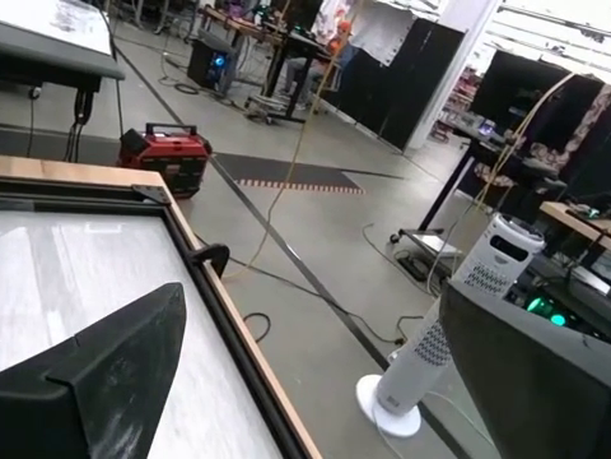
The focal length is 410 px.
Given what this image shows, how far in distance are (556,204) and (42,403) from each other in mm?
2838

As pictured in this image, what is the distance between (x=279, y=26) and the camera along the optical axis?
13.136 feet

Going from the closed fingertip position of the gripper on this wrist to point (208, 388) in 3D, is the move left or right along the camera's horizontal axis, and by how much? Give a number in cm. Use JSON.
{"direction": "left", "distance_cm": 11.1}

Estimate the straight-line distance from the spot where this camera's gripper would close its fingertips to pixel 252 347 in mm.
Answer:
431

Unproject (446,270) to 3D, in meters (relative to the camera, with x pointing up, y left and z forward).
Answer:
(-0.278, -0.936, 2.864)

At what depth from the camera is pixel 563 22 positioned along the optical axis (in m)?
4.536

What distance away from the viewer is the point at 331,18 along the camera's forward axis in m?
4.544

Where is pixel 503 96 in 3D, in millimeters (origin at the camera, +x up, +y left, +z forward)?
(845, -1250, 2742)

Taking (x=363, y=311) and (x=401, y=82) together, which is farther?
(x=401, y=82)

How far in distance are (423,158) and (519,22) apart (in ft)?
5.954

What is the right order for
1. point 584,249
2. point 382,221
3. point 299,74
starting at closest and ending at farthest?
point 584,249
point 382,221
point 299,74

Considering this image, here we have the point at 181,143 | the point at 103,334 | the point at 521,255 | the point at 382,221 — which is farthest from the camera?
the point at 382,221

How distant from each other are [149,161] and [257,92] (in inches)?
120.06

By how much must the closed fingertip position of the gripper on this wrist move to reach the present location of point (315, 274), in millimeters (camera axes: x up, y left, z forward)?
(-234, -47, 2236)

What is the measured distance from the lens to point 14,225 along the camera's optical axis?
1.756 ft

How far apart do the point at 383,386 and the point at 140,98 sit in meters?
2.982

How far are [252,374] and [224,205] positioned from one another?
211.8cm

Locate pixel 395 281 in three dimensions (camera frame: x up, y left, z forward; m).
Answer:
(-0.328, -0.563, 2.689)

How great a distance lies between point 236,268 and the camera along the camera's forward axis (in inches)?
81.60

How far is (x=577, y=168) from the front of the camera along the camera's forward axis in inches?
162.32

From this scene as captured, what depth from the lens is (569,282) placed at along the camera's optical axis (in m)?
2.442

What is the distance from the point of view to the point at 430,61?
196.90 inches

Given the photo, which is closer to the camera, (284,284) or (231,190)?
(284,284)

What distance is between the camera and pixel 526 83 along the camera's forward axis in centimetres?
259.6

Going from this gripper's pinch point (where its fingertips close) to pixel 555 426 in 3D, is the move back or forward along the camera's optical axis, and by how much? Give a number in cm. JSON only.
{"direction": "back", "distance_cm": 3.7}

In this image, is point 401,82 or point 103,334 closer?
point 103,334

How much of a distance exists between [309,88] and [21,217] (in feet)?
15.517
